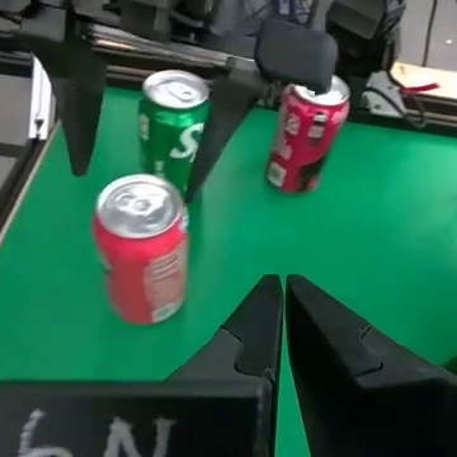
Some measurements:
**Question:** Across, is the red cola can seen at (140,220) bigger than 10 centimeters? Write 1 for yes and 0 for no.
**Answer:** 0

**Question:** The red cola can seen at (140,220) to the green can seen at (173,107), how far? No need to be exact. Reply in plain English.
**Answer:** Best guess: 12 centimeters.

**Question:** Which one's nearer, the red cola can seen at (140,220) or the green can seen at (173,107)? Reply in plain English.
**Answer:** the red cola can

